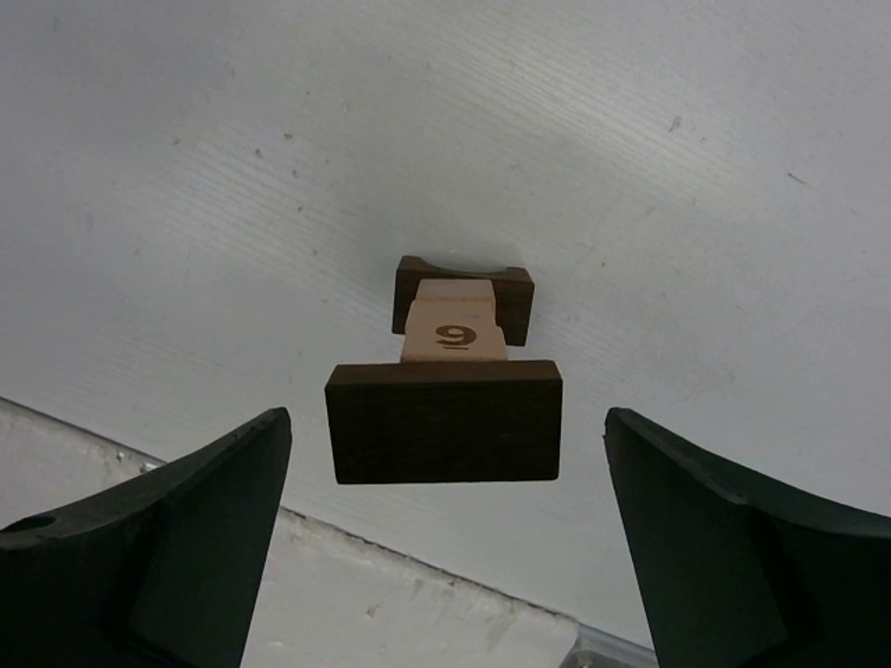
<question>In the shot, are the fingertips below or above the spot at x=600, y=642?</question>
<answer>In the shot, the fingertips are above the spot at x=600, y=642.</answer>
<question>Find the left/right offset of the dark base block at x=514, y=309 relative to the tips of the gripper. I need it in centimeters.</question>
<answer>About 2.6 cm to the right, I think.</answer>
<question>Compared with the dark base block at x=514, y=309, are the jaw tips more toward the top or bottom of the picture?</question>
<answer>The jaw tips are nearer the bottom of the picture than the dark base block at x=514, y=309.</answer>
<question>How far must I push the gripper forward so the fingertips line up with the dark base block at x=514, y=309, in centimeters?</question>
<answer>8.0 cm ahead.</answer>
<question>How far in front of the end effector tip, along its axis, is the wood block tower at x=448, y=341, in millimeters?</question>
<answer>Looks like 22 mm.</answer>
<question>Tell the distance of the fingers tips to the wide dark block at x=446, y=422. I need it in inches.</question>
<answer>Close to 0.4 in.</answer>
